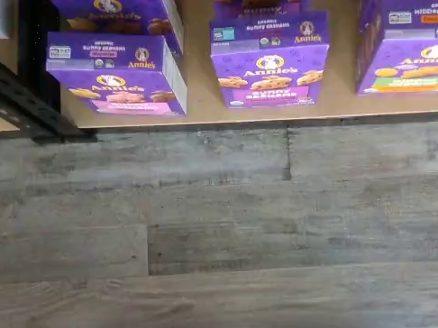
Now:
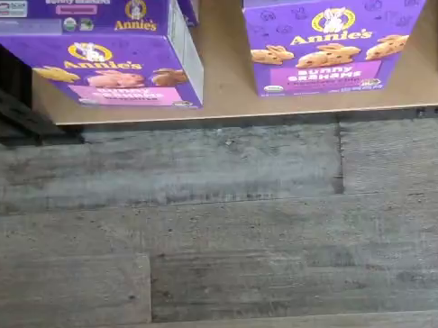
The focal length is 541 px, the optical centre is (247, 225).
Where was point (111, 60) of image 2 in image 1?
[124, 85]
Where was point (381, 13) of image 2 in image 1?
[300, 58]
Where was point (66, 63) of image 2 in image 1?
[93, 87]
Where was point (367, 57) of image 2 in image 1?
[298, 83]
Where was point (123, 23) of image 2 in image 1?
[134, 63]
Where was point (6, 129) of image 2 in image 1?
[40, 130]
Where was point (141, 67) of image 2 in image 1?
[143, 89]
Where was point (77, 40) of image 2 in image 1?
[103, 73]
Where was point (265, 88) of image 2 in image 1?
[231, 103]
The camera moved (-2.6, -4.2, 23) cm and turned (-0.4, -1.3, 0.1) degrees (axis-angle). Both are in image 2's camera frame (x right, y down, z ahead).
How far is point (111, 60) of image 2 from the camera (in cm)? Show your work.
In image 1: (124, 85)
Lens distortion: small
With the camera's turn undone = (124, 85) rotated by (0.4, 1.3, -0.1) degrees = (136, 82)
Shift in x = 136 - 111 = 25 px
Pixels from centre = 136 - 247 = -111 px
Depth = (focal length · move right - pixels from centre · move ahead) / shift = (541 · (-2.6) - (-111) · 23) / 25 = (-1406.6 - (-2553)) / 25 = 1146.4 / 25 = 45.9 cm
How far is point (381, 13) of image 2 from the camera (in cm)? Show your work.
In image 1: (300, 58)
Lens distortion: small
With the camera's turn undone = (300, 58) rotated by (0.4, 1.3, -0.1) degrees = (312, 53)
Shift in x = 312 - 381 = -69 px
Pixels from centre = 312 - 247 = 65 px
Depth = (focal length · move right - pixels from centre · move ahead) / shift = (541 · (-2.6) - 65 · 23) / (-69) = (-1406.6 - 1495) / (-69) = -2901.6 / (-69) = 42.1 cm
